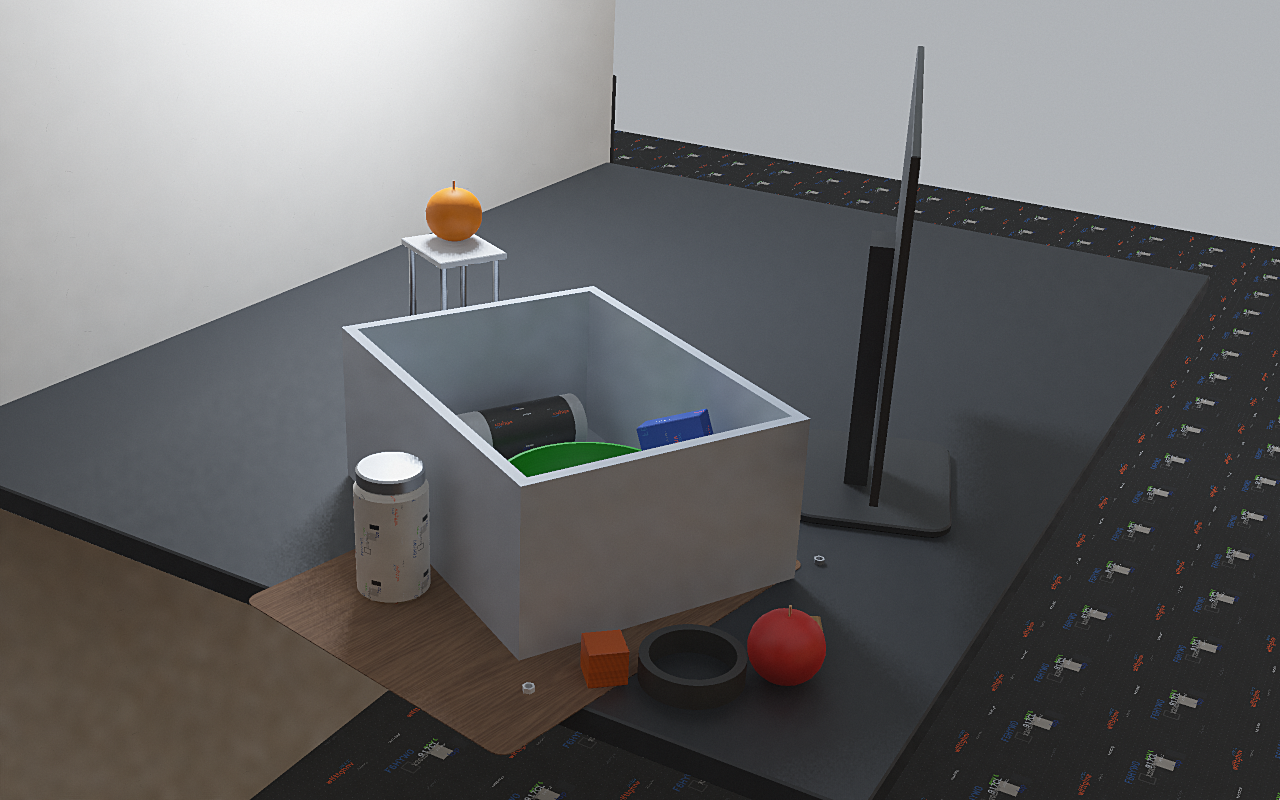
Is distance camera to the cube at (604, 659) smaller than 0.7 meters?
No

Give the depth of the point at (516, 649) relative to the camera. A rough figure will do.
1.3 meters

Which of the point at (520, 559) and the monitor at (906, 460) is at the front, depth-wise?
The point at (520, 559)

